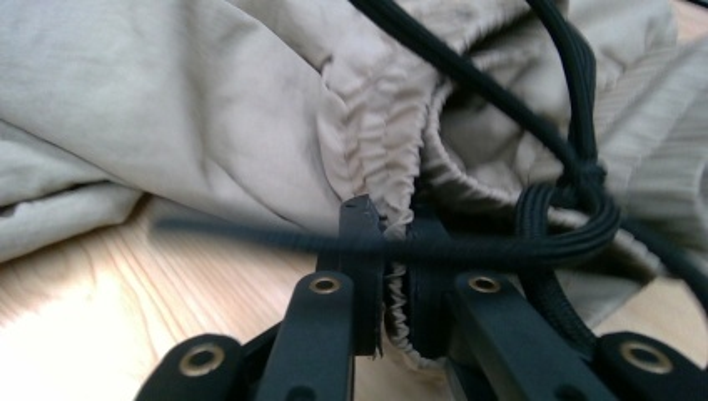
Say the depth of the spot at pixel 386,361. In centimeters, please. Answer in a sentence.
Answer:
Relative to the camera, the spot at pixel 386,361 sits at a depth of 10.6 centimeters.
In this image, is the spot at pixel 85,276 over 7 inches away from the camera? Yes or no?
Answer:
no
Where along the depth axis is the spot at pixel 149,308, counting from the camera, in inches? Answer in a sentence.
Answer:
The distance between the lens and the spot at pixel 149,308 is 4.9 inches.
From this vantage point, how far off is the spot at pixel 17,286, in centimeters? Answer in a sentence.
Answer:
From the viewpoint of this photo, the spot at pixel 17,286 is 12.6 centimeters away.
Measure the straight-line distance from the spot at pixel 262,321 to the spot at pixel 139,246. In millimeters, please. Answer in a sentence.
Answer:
The spot at pixel 262,321 and the spot at pixel 139,246 are 51 millimeters apart.
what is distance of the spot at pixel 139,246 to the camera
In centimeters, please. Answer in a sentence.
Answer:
The spot at pixel 139,246 is at a depth of 12.7 centimeters.
